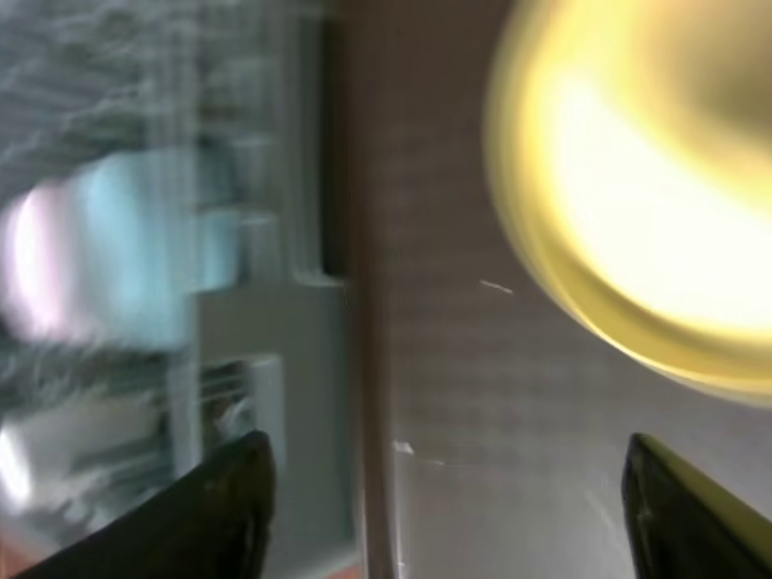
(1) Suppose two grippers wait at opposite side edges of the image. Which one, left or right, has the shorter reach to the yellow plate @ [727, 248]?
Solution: right
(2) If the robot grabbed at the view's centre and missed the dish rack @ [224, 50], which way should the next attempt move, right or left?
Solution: left
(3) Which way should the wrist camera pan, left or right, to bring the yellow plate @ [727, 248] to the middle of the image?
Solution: right
